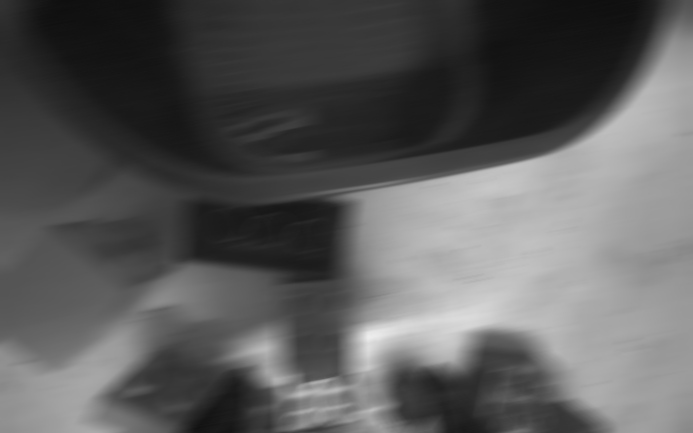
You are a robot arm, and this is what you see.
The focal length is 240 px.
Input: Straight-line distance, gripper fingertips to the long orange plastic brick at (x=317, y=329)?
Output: 1.9 cm
